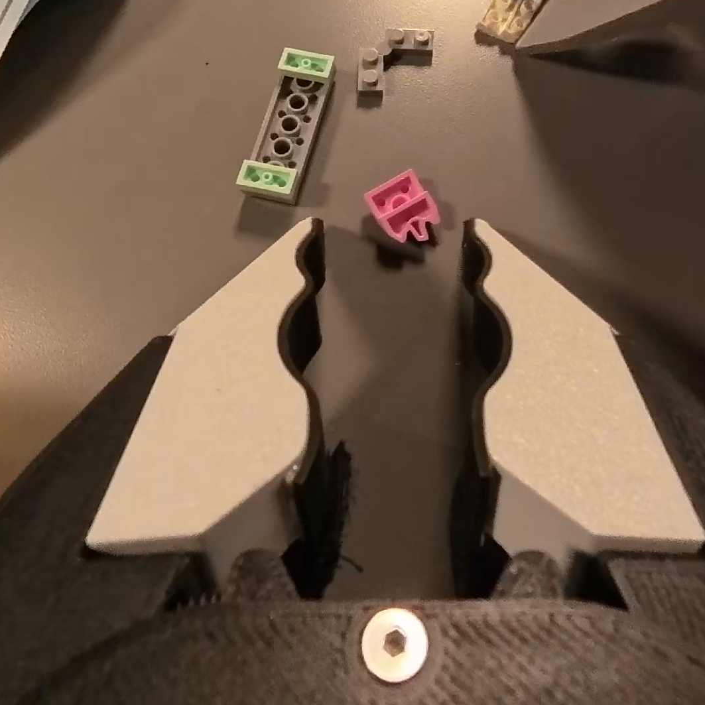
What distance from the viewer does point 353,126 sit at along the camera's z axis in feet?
0.521

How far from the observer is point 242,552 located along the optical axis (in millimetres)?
70

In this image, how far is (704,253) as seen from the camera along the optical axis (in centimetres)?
14.1

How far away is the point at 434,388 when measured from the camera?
0.470 feet

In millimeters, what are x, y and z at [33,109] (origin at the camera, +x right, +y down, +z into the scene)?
(-100, -78, 170)

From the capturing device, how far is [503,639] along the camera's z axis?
0.176 ft

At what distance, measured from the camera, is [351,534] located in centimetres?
14.0

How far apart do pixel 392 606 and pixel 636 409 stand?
4.7 cm

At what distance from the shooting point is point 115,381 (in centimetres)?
9.0

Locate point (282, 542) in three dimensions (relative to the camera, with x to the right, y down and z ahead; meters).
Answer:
(-0.009, 0.024, 0.076)

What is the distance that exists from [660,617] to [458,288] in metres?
0.101

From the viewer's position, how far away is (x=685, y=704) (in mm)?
49

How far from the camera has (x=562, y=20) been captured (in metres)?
0.137

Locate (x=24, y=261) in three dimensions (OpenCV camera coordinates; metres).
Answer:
(-0.093, -0.028, 0.161)
